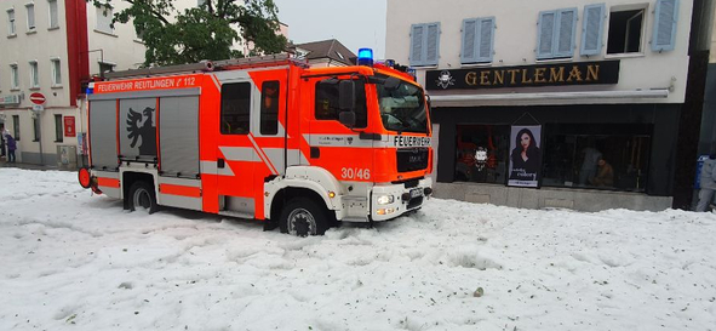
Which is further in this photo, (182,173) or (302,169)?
(182,173)

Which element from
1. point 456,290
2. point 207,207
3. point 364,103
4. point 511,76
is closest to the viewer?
point 456,290

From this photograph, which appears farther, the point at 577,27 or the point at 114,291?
the point at 577,27

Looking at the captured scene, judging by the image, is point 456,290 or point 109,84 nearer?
point 456,290

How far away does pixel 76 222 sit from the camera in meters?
7.46

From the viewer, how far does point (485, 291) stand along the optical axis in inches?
157

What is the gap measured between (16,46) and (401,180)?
2804cm

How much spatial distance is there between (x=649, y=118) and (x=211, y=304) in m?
11.0

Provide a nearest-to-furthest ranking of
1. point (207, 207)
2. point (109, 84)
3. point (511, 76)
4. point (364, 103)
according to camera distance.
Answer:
point (364, 103) → point (207, 207) → point (109, 84) → point (511, 76)

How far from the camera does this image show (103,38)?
2286 cm

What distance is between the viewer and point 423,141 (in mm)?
7157

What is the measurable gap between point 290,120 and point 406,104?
1957 millimetres

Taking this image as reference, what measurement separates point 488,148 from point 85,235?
9.85 m

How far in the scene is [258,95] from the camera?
677 cm

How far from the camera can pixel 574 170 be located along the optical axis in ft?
34.8

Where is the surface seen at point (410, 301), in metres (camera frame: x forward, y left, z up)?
(3.76, -0.52, -1.34)

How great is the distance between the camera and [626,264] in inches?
187

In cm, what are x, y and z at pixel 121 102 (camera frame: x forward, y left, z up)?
(857, 479, 127)

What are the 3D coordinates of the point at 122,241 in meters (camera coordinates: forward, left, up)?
(6.10, 3.45, -1.15)

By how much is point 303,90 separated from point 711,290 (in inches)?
233

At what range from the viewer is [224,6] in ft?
47.4

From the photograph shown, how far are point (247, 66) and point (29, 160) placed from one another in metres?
23.9

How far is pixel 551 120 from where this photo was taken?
10.6 m
